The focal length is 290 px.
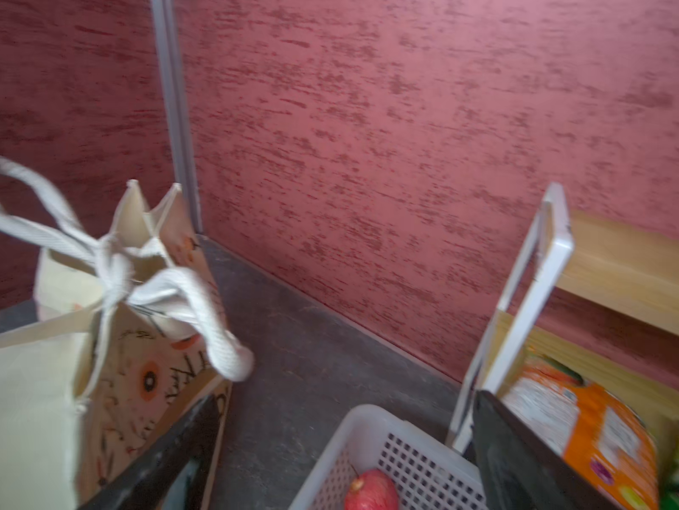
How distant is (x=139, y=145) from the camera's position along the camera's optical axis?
2.209 feet

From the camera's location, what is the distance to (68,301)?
0.251 meters

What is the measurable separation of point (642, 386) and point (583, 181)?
0.828ft

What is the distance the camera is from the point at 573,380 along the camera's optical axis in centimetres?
31.1

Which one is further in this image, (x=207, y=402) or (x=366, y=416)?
(x=366, y=416)

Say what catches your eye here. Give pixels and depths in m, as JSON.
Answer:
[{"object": "knot", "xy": [115, 264], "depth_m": 0.235}]

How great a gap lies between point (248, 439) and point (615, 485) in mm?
406

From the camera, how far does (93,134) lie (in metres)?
0.594

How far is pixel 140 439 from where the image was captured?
237mm

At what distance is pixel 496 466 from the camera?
0.077 metres

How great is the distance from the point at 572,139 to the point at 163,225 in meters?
0.478

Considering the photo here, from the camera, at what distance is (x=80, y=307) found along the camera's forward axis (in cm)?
24.9

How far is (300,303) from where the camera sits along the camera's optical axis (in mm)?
654

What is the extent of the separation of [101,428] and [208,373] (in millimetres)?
118

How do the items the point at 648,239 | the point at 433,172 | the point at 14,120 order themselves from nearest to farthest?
the point at 648,239 → the point at 433,172 → the point at 14,120

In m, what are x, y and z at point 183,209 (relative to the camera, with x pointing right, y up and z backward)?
(-0.187, 0.052, -0.344)

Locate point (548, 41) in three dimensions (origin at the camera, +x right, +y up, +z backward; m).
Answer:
(0.237, 0.228, -0.316)

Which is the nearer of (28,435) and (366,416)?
(28,435)
